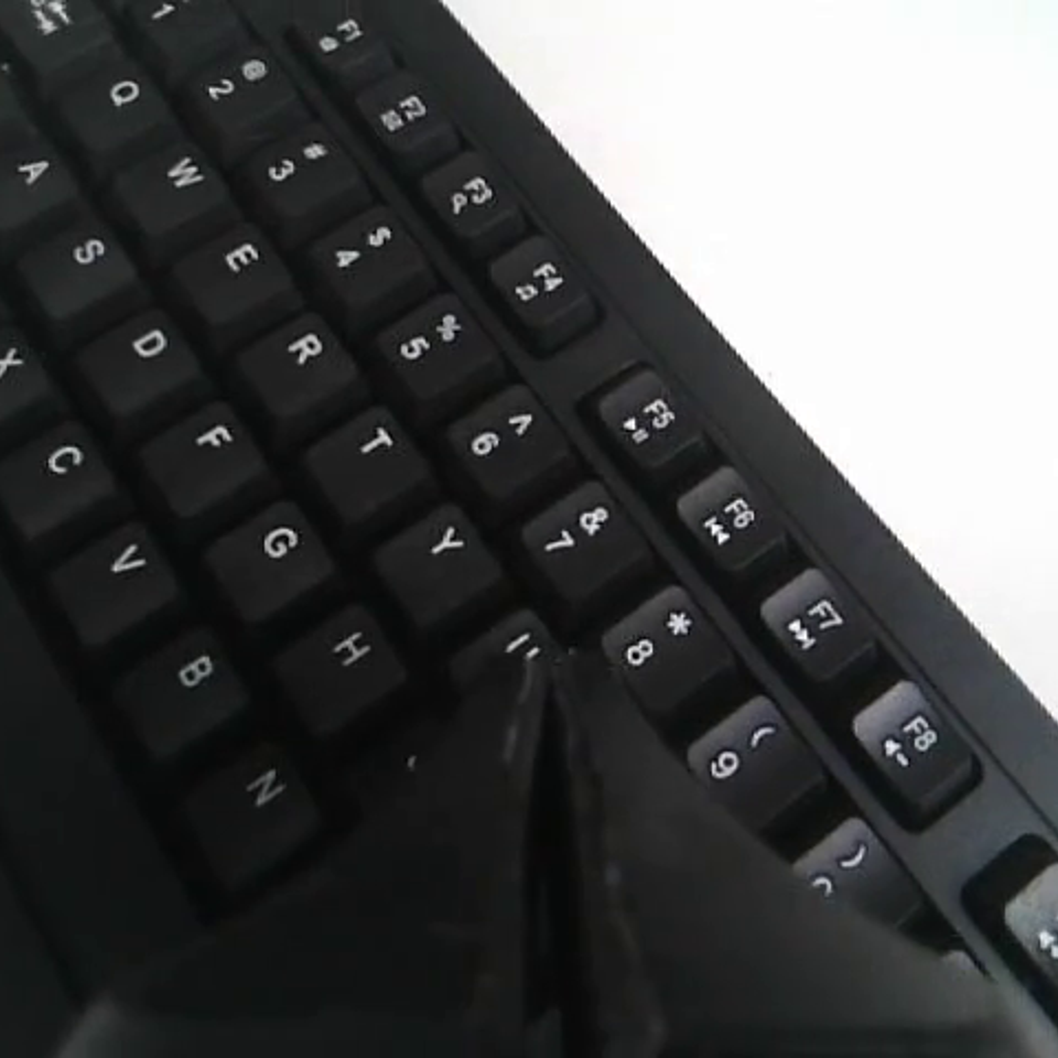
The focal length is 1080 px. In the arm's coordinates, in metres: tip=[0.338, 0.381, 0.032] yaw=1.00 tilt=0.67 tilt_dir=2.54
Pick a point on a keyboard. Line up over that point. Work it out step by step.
Keyboard: pixel (272, 402)
Spot straight below the gripper: (534, 798)
Error right in the image ≈ -0.039 m
Error up in the image ≈ 0.056 m
Image right, in the arm's axes = (cos(yaw), sin(yaw)) = (cos(1.00), sin(1.00)) = (0.540, 0.841)
Image up, in the arm's axes = (-sin(yaw), cos(yaw)) = (-0.841, 0.540)
Move = error right × image right + error up × image up = -0.039 × (0.540, 0.841) + 0.056 × (-0.841, 0.540) = (-0.068, -0.003) m
Target = tip + move = (0.338, 0.381) + (-0.068, -0.003) = (0.270, 0.378) m
Length of the move = √((-0.068)² + (-0.003)²) = 0.068 m
Lined up already (within 0.02 m)? 0.068 ≥ 0.02, so no
